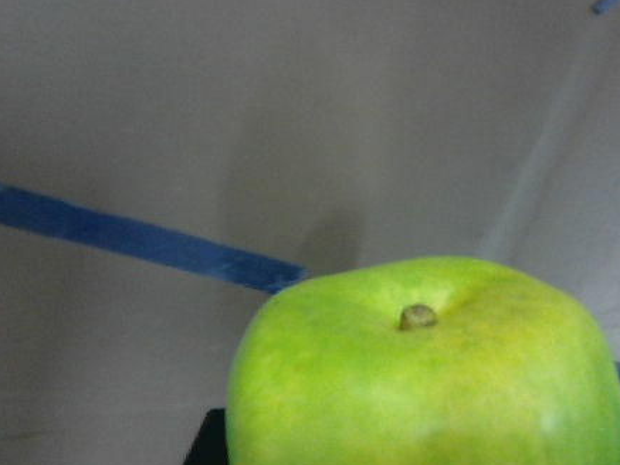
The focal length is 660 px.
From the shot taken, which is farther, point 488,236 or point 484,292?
point 488,236

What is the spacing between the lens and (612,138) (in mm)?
189

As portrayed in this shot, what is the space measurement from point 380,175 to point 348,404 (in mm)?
75

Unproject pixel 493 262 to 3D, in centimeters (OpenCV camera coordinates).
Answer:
(5.0, 0.8, 17.6)

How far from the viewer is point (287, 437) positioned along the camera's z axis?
127mm

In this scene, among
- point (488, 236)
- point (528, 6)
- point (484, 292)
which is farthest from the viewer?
point (488, 236)

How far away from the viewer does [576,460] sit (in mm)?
120

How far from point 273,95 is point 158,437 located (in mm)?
104

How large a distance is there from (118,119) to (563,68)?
12.1cm

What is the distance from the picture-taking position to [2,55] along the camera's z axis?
15.6 centimetres

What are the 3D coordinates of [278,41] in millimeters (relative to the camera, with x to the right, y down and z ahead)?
(-8, -48, 165)

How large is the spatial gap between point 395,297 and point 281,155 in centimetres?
4.9

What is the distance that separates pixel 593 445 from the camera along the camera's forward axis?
0.403 ft

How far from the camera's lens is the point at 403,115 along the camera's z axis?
0.176m

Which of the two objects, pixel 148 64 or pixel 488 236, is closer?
pixel 148 64

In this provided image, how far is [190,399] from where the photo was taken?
0.639ft

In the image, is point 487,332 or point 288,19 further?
point 288,19

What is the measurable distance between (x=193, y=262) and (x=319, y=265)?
0.113 ft

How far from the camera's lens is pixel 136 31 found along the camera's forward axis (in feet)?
0.521

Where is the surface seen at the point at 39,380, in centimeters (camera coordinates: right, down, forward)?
(-7.2, 3.9, 18.5)

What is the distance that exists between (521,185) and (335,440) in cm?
10.2

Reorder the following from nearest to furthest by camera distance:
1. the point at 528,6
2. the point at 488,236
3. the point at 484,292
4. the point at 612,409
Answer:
1. the point at 612,409
2. the point at 484,292
3. the point at 528,6
4. the point at 488,236

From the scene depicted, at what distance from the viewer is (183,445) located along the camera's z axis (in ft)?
0.654
